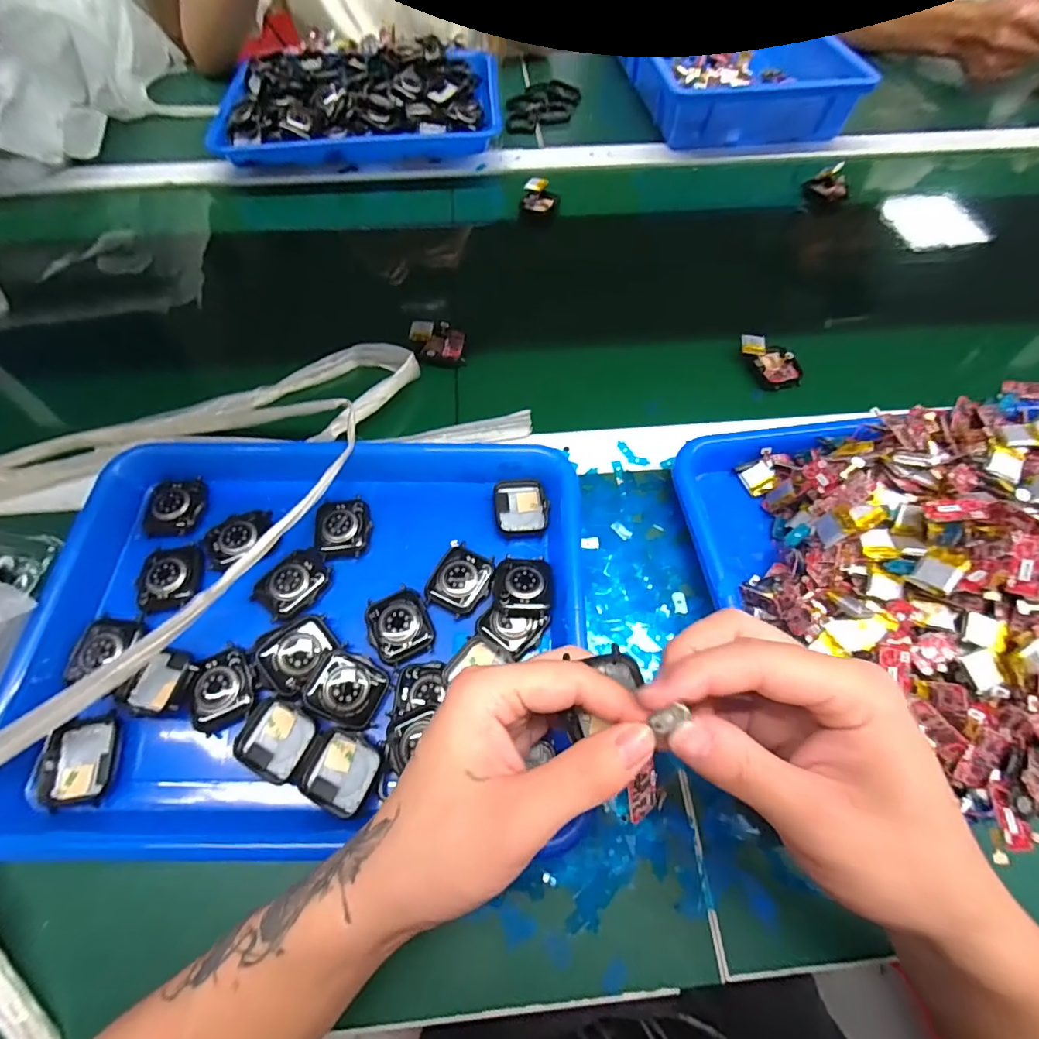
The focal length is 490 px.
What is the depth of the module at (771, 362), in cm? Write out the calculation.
Edge pixels: (752, 335), (787, 388)
Real size: about 5.7 cm
Size in pixels = sqrt((787 - 752)^2 + (388 - 335)^2) = 64 px
Distance = focal length * real size / size in pixels = 490 * 5.7 / 64 = 43.6 cm
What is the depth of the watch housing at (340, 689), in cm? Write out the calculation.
Edge pixels: (316, 673), (379, 707)
Real size: about 4.2 cm
Size in pixels = sqrt((379 - 316)^2 + (707 - 673)^2) = 72 px
Distance = focal length * real size / size in pixels = 490 * 4.2 / 72 = 28.6 cm
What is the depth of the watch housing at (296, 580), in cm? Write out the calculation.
Edge pixels: (265, 609), (323, 560)
Real size: about 5.0 cm
Size in pixels = sqrt((323 - 265)^2 + (609 - 560)^2) = 76 px
Distance = focal length * real size / size in pixels = 490 * 5.0 / 76 = 32.2 cm
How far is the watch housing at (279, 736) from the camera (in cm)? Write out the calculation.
Edge pixels: (294, 705), (254, 773)
Real size: about 4.5 cm
Size in pixels = sqrt((294 - 254)^2 + (773 - 705)^2) = 79 px
Distance = focal length * real size / size in pixels = 490 * 4.5 / 79 = 27.9 cm
